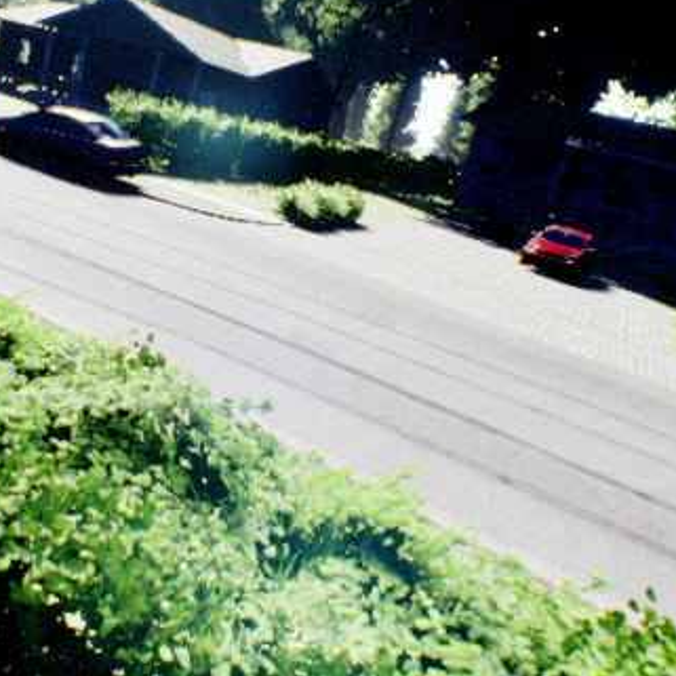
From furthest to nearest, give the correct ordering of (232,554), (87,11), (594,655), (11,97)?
(11,97)
(87,11)
(594,655)
(232,554)

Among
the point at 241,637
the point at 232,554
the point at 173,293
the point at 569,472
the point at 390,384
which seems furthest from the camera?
the point at 173,293

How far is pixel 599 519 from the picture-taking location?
751 centimetres

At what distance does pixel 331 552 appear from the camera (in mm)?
2593

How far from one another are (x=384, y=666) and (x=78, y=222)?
40.6 feet

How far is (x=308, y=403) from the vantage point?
312 inches

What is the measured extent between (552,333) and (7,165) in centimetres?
1376

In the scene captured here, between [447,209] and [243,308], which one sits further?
[447,209]

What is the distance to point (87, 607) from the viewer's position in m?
1.98

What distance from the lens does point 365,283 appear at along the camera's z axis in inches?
583

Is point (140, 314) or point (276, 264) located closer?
point (140, 314)

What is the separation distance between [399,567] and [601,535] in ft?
17.6

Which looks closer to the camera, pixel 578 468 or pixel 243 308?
pixel 578 468

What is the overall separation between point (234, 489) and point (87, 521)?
28.5 inches

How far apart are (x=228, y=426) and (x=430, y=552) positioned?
89 cm

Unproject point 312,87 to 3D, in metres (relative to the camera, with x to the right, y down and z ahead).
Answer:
(-1.61, -15.69, 40.47)

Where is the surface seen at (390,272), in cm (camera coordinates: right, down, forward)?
(120, -165, 1655)

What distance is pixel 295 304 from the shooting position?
11630mm

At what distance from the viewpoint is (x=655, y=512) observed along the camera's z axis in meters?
8.10

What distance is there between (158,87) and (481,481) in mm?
35015

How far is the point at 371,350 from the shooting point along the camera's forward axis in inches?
412

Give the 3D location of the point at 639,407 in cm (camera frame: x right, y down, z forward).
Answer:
(470, 100, 1183)

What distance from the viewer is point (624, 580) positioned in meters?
6.54
